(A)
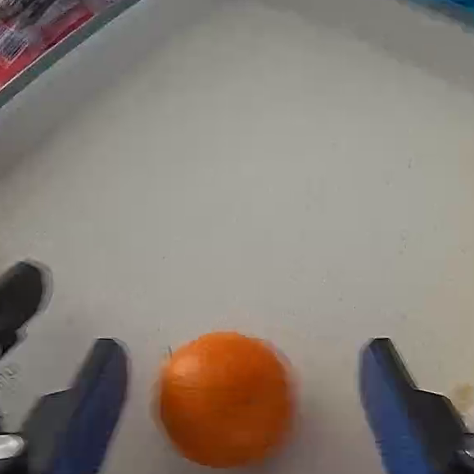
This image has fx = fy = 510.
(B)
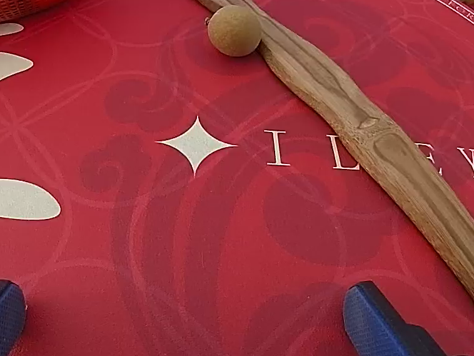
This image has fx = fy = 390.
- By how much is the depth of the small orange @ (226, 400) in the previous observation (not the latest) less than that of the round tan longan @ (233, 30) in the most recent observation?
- 5.6 centimetres
